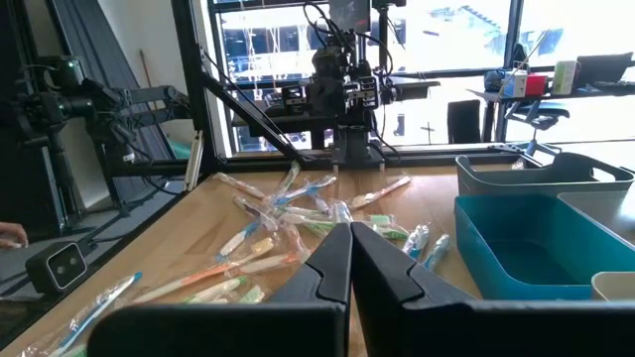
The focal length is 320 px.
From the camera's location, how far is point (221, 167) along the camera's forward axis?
777mm

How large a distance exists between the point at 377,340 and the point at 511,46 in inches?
154.09

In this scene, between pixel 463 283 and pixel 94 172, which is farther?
pixel 94 172

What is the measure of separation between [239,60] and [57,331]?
3.644 meters

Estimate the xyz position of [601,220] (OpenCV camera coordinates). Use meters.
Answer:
(0.364, 0.056, 0.417)

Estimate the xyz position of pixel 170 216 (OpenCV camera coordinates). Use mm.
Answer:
(-270, 68, 563)

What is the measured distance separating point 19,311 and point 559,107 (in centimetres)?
386.3

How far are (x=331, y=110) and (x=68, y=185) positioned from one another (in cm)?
260.5

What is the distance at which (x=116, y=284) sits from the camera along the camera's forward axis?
15.06 inches

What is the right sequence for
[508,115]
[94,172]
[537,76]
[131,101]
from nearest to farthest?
[131,101] < [537,76] < [94,172] < [508,115]

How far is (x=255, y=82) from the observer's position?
3.619 metres

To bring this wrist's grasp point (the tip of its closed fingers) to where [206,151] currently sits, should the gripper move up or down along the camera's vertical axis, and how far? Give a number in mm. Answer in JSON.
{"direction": "up", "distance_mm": 82}

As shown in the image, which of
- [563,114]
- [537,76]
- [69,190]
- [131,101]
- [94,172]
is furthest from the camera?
[563,114]

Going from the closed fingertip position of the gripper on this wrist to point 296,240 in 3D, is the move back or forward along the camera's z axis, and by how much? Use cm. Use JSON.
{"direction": "forward", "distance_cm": 33.3}

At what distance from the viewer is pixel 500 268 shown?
0.282m

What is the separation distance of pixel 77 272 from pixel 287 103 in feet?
2.789

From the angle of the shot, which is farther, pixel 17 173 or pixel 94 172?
pixel 94 172

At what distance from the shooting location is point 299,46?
11.202ft

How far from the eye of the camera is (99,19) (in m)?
2.603

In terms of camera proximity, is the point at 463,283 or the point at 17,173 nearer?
the point at 463,283

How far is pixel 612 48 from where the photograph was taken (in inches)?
119.75

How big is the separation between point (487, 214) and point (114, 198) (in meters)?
2.956

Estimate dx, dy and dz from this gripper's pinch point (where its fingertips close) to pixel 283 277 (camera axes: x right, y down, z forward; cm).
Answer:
(-5.9, 10.0, 27.4)

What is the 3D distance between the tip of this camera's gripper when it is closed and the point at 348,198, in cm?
48.3

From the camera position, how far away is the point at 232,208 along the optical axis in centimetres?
58.2

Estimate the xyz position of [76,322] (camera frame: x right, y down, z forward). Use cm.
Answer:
(-25.2, 14.8, 32.5)

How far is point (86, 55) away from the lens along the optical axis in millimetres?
2291
